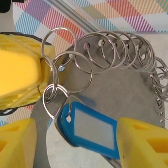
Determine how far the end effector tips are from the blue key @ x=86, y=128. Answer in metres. approximately 0.007 metres
